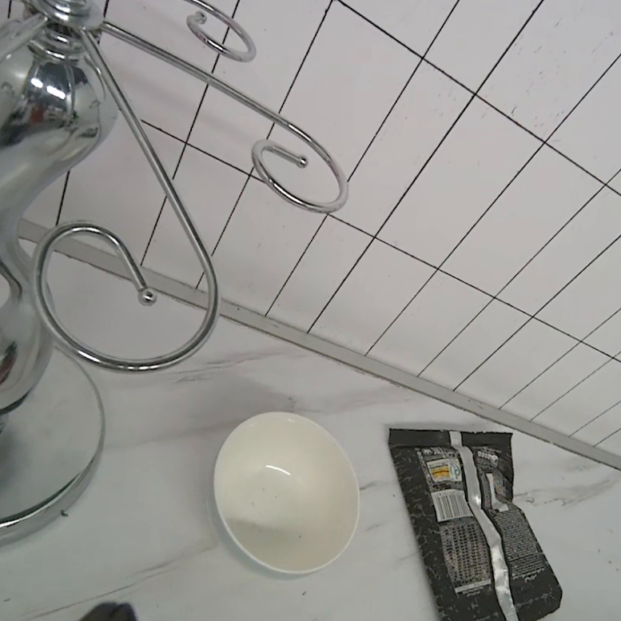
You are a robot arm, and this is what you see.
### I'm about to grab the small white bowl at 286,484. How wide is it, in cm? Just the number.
11.0

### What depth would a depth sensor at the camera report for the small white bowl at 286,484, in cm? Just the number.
46.1

